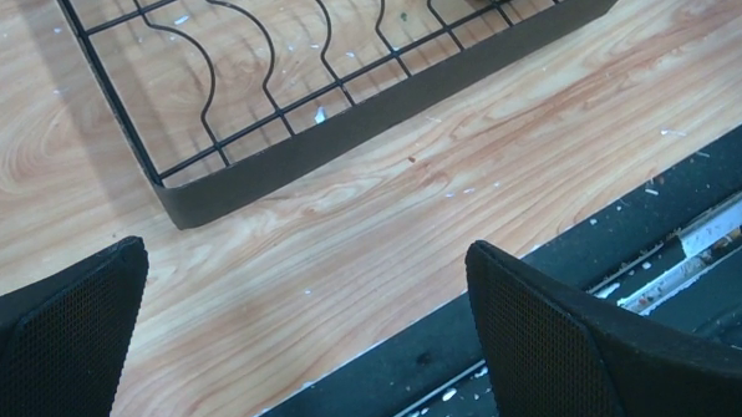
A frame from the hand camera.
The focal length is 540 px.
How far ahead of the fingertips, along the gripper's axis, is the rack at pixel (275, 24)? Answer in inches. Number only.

7.6

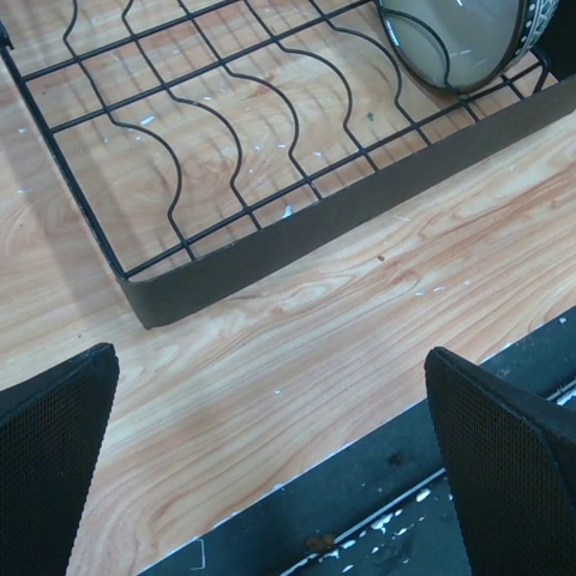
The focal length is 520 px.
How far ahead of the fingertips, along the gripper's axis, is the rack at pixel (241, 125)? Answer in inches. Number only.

7.4

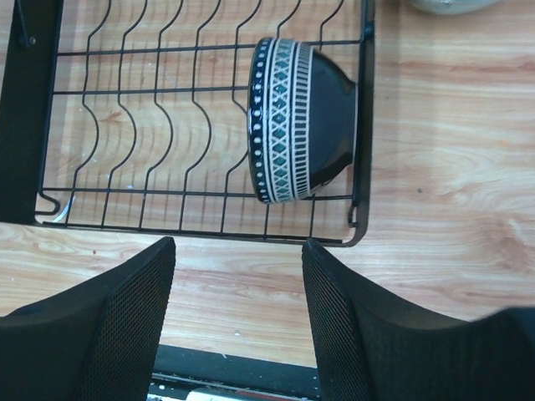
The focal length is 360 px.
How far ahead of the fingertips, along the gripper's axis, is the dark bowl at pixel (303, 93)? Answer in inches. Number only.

3.6

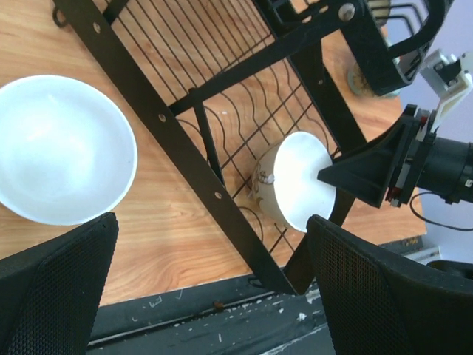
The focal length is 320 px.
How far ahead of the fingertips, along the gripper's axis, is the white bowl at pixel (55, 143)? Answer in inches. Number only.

4.7

